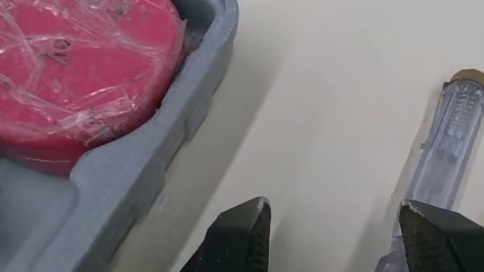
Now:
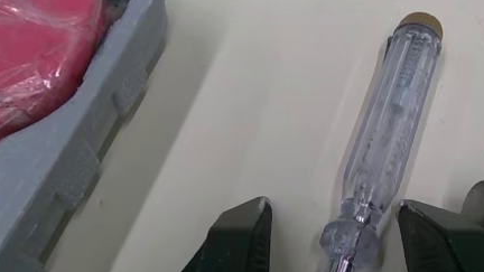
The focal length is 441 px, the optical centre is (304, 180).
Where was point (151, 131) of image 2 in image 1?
[213, 153]
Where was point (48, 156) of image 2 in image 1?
[131, 170]
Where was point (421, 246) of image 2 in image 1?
on the gripper
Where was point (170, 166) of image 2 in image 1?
[229, 186]
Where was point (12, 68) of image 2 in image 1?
[104, 89]
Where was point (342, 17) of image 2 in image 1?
[390, 62]
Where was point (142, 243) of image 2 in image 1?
hidden
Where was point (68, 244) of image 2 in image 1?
[134, 250]
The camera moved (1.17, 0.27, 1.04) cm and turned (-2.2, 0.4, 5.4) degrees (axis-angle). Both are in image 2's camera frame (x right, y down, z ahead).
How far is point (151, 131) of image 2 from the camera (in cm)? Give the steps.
Same point in image 1: (213, 153)
Lens distortion: small
Without the rotation = (213, 153) rotated by (2.2, -0.4, -5.4) degrees = (207, 145)
Disparity in x = 207 - 151 = 56 px
Pixels from centre = 207 - 304 = -97 px
Depth = (focal length * move right - pixels from centre * move ahead) / disparity = (441 * 1.17 - (-97) * 1.04) / 56 = (515.97 - (-100.88)) / 56 = 616.85 / 56 = 11.0 cm
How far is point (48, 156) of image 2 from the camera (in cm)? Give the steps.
Same point in image 1: (131, 170)
Lens distortion: small
Without the rotation = (131, 170) rotated by (2.2, -0.4, -5.4) degrees = (126, 170)
Disparity in x = 126 - 48 = 78 px
Pixels from centre = 126 - 304 = -178 px
Depth = (focal length * move right - pixels from centre * move ahead) / disparity = (441 * 1.17 - (-178) * 1.04) / 78 = (515.97 - (-185.12)) / 78 = 701.09 / 78 = 9.0 cm
